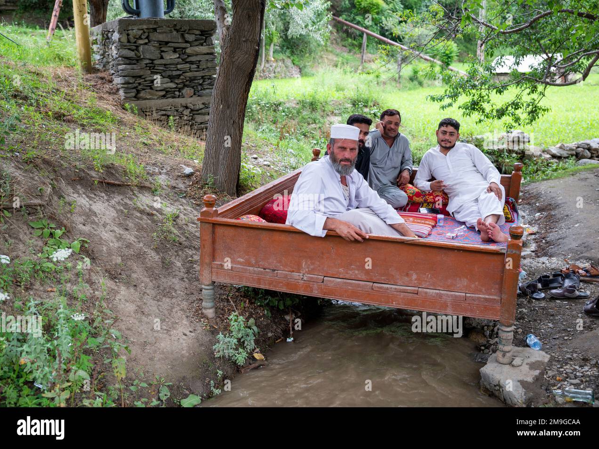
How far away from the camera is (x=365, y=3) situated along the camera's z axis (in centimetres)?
2990

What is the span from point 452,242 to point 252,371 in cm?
204

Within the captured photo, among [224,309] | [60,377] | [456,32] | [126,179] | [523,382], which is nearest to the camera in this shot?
[60,377]

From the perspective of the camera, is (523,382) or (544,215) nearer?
(523,382)

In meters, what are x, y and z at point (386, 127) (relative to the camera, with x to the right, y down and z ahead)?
(1.07, -1.20, 6.21)

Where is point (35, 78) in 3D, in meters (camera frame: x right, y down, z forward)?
(-4.16, -2.31, 7.89)

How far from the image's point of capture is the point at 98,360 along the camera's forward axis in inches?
144

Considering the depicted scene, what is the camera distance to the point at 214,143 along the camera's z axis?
21.7ft

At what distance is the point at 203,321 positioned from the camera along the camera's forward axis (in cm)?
461

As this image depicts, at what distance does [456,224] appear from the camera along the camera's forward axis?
5.72 metres

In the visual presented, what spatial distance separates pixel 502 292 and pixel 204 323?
257 centimetres

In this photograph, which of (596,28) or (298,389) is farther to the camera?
(596,28)

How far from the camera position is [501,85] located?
997cm

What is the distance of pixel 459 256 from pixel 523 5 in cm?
649

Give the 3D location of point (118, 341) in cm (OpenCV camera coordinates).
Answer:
(-142, 92, 393)

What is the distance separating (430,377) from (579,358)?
1268 mm

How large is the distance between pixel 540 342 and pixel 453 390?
1211 millimetres

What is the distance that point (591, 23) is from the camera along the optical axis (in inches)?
246

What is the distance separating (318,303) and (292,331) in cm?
76

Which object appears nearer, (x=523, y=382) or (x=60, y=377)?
(x=60, y=377)

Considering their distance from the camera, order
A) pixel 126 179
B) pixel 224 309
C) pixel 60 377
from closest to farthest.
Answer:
1. pixel 60 377
2. pixel 224 309
3. pixel 126 179

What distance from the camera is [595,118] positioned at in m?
15.4

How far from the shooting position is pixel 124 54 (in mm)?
8737
